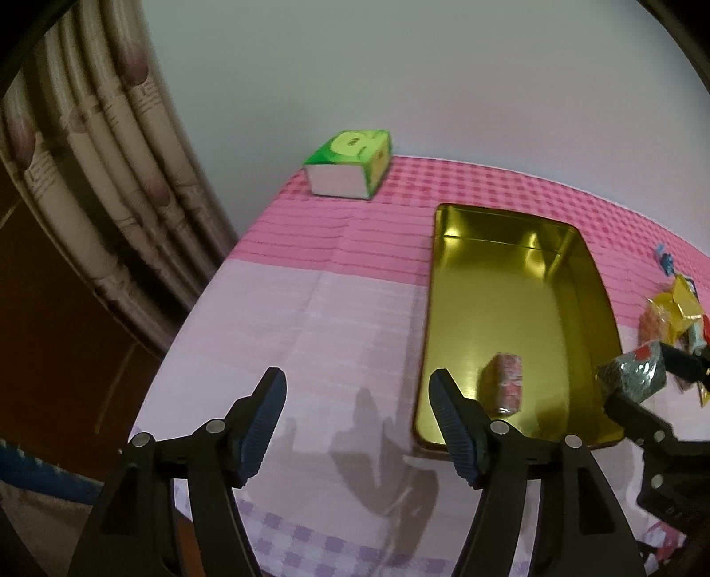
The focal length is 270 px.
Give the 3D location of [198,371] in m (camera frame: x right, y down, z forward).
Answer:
(-0.161, 0.074, 0.240)

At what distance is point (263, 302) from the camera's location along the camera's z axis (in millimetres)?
283

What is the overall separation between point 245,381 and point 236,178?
1.930ft

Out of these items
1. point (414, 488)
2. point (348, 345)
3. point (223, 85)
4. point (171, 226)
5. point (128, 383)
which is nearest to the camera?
point (414, 488)

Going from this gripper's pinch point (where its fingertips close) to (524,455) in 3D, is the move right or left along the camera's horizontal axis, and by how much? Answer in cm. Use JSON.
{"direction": "right", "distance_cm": 4.9}

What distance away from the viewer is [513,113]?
12.36 inches

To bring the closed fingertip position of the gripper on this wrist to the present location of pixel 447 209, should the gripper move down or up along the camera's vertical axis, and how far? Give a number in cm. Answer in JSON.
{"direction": "up", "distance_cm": 13.1}

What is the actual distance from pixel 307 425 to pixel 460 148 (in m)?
0.477

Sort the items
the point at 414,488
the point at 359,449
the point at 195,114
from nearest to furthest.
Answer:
the point at 414,488 < the point at 359,449 < the point at 195,114

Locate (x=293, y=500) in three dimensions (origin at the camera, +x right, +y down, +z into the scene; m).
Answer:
(-0.047, 0.153, 0.162)

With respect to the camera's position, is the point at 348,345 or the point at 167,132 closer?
the point at 348,345

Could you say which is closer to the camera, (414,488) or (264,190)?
(414,488)

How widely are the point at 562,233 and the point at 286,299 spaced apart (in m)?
0.323

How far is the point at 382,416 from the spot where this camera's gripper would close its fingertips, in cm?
9.1

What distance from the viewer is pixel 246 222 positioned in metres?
0.746

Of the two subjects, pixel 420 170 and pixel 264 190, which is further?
pixel 264 190

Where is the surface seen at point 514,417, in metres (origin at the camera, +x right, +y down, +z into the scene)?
(0.128, 0.095, 0.177)

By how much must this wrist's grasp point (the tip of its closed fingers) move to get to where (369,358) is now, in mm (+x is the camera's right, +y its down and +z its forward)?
(12, 16, 99)

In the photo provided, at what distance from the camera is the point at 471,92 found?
1.030ft

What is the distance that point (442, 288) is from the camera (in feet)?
0.852

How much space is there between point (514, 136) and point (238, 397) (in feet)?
1.773

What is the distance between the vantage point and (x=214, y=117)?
46.8 cm

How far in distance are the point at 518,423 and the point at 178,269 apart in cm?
80.0

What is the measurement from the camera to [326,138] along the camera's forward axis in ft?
1.537

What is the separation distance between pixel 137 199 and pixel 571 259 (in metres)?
0.836

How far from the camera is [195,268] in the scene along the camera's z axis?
71.5 centimetres

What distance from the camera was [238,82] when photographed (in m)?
0.389
